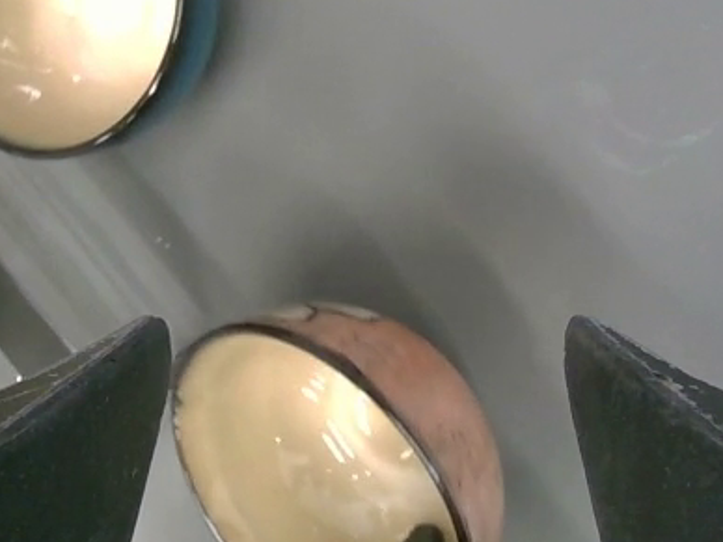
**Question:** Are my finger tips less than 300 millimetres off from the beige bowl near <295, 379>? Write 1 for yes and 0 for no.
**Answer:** 1

